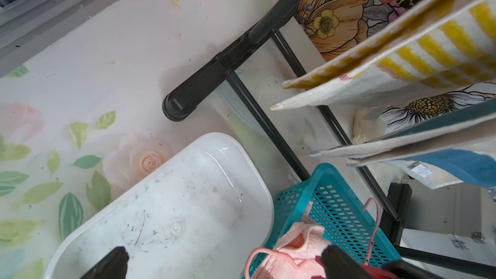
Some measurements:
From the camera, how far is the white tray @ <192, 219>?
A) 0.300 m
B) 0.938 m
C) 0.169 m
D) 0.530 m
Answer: A)
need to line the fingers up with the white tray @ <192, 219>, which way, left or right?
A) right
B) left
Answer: B)
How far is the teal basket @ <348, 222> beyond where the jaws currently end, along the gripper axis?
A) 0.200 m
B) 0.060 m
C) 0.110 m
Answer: A)
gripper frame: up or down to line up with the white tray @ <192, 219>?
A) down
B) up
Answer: A)
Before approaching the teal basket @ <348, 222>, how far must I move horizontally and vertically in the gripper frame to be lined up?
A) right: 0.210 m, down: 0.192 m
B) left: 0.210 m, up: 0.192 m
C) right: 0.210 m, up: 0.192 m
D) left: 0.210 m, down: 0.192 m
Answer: A)
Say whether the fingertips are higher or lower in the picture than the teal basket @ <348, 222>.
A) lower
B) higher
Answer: A)
